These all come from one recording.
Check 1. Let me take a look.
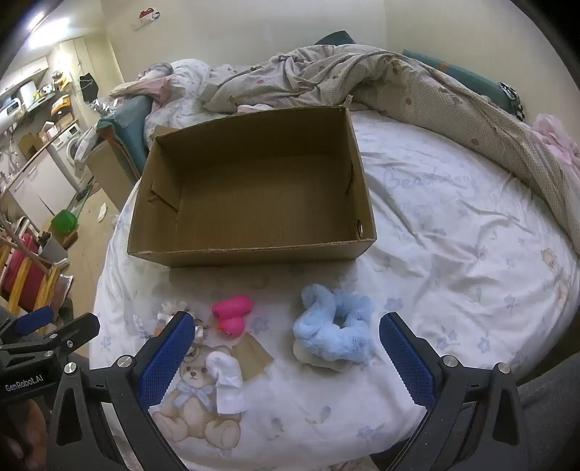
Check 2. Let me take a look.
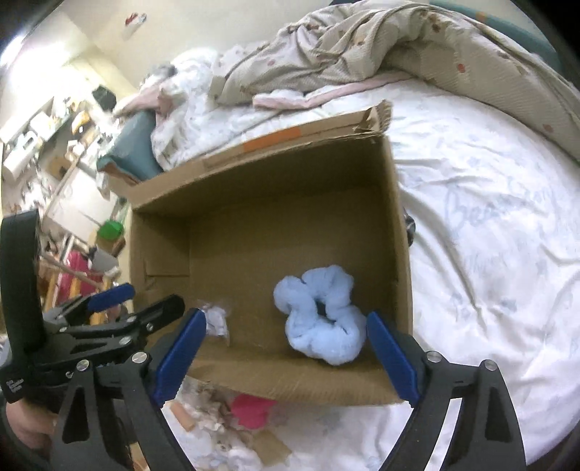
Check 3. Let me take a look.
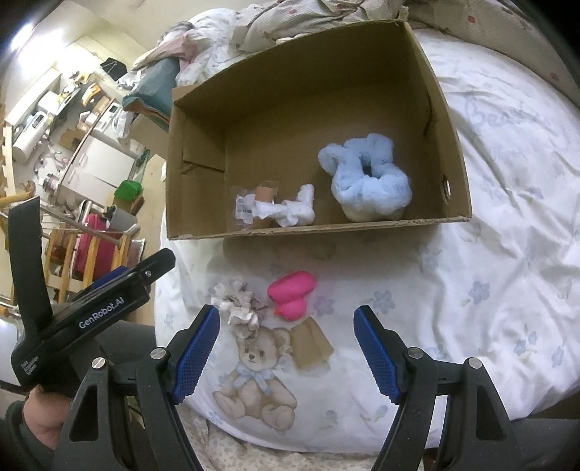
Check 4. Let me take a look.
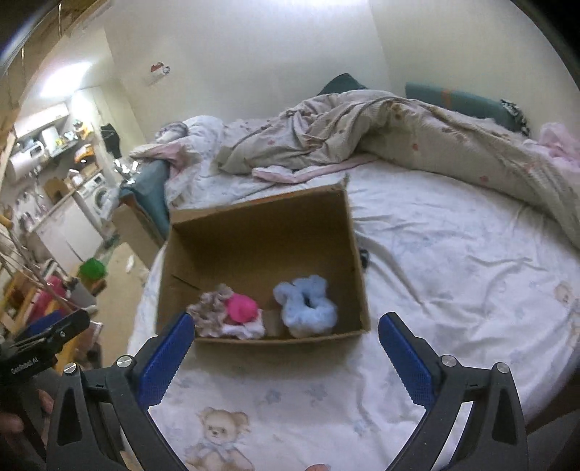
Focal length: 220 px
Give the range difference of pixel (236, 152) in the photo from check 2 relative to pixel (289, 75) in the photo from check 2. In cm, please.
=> -14.5 centimeters.
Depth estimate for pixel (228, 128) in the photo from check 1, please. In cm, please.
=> 27.1 centimeters.
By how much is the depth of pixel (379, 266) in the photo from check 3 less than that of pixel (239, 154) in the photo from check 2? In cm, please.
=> 13.5 centimeters.
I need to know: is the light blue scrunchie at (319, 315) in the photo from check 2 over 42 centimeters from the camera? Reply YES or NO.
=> NO.
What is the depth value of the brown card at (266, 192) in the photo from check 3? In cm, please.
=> 25.7 centimeters.
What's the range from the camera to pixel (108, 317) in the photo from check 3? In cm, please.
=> 9.6 centimeters.
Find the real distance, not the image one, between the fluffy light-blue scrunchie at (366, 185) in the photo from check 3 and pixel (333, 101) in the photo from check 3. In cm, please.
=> 13.9 centimeters.
